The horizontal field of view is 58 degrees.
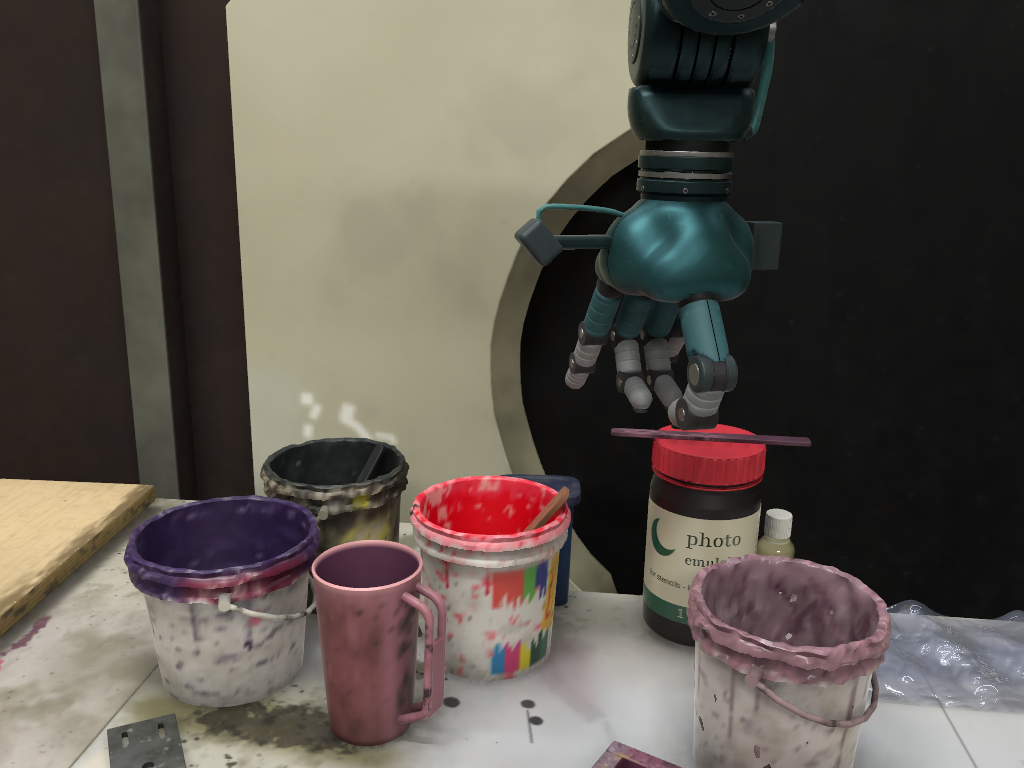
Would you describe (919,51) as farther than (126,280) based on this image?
No

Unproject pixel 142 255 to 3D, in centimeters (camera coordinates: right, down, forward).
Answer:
(-44.5, -15.5, 110.3)

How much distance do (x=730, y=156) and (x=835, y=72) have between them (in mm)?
549

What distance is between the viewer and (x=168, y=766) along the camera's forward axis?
62.7cm

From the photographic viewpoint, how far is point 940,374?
109.2 cm

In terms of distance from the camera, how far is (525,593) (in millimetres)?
720

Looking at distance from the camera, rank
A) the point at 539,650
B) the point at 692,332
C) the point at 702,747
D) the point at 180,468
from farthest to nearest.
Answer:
the point at 180,468, the point at 539,650, the point at 702,747, the point at 692,332

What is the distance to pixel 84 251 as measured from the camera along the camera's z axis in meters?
1.168

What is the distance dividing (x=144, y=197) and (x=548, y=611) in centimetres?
70.2

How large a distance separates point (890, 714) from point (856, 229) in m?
0.569

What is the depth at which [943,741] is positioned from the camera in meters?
0.675

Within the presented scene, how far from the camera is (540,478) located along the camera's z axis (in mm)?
867

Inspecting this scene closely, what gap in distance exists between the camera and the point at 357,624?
0.622 m

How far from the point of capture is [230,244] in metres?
1.144

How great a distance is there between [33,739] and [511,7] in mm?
782

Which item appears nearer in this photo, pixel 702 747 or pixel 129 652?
pixel 702 747

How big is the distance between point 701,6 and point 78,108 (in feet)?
2.989

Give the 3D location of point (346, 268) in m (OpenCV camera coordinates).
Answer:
(-0.187, -0.130, 1.033)

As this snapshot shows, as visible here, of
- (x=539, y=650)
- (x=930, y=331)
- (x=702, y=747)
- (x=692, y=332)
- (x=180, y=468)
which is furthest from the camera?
(x=180, y=468)

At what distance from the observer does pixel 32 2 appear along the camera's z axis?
3.582 feet

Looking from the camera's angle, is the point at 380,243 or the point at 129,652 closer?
the point at 129,652

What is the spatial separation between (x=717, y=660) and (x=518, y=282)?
0.539 meters

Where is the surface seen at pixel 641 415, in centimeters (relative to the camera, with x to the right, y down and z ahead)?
(16.2, 3.9, 114.5)
